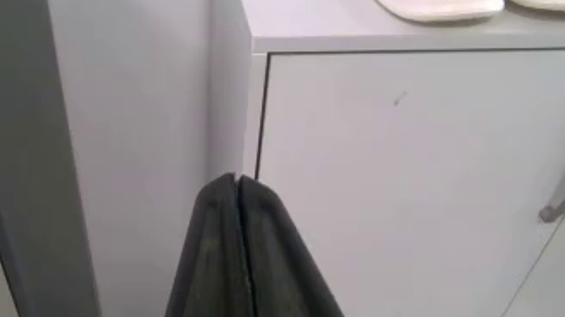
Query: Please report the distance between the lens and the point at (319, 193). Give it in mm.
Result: 336 mm or so.
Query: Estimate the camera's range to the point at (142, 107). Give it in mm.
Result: It's roughly 530 mm from the lens.
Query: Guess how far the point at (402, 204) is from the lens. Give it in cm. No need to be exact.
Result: The camera is 35 cm from the point at (402, 204).
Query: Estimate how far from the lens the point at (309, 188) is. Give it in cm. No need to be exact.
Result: About 33 cm.
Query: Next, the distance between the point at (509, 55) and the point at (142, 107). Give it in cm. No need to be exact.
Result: About 33 cm.
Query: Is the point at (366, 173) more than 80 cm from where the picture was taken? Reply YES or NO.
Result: NO.
